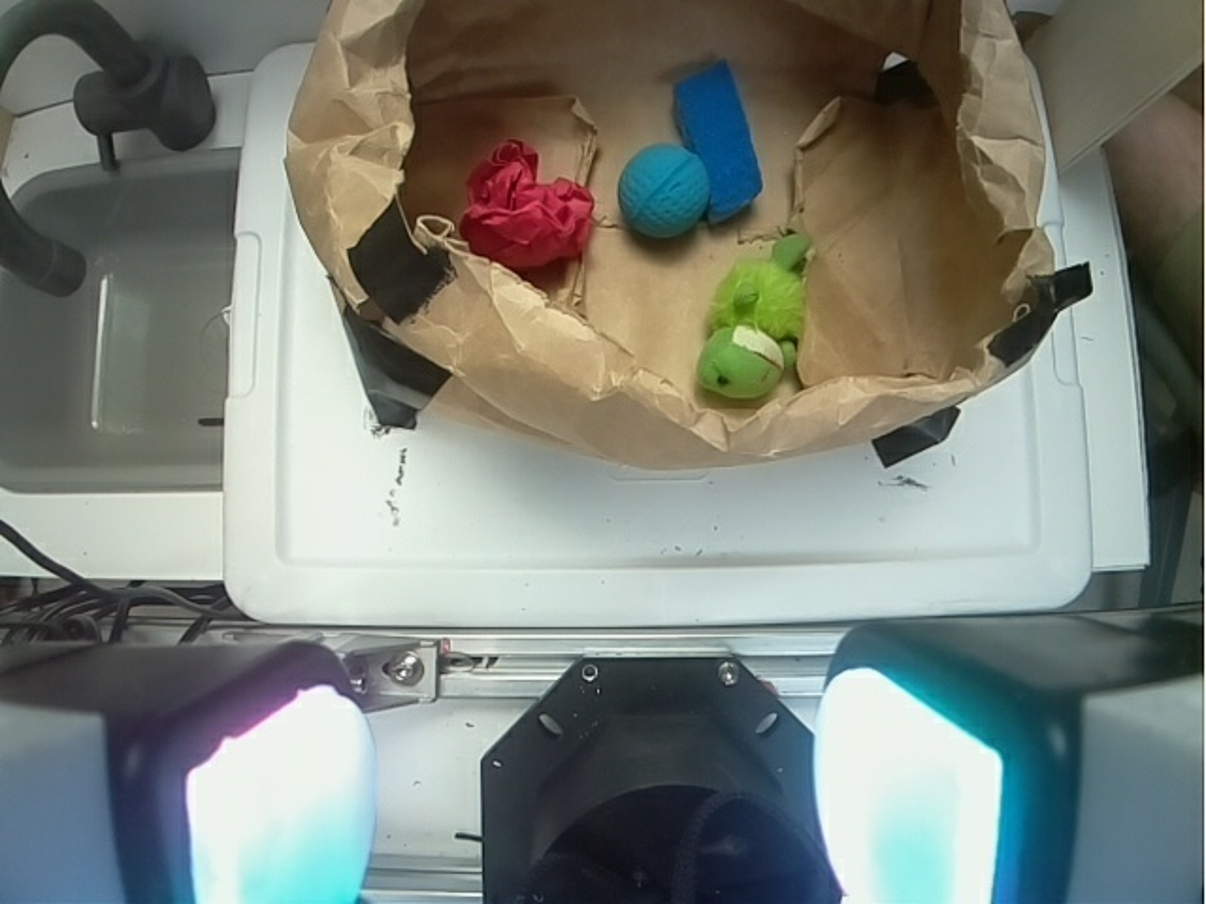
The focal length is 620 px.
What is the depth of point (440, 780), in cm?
27.8
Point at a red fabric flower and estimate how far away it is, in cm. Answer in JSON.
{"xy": [524, 225], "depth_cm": 24.1}
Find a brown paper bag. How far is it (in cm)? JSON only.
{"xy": [914, 189], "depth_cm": 28.1}
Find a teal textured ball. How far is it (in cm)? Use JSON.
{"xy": [664, 179], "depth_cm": 25.6}
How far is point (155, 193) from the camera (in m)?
0.316
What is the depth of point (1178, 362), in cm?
44.8
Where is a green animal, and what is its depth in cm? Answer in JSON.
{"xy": [756, 319], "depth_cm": 25.8}
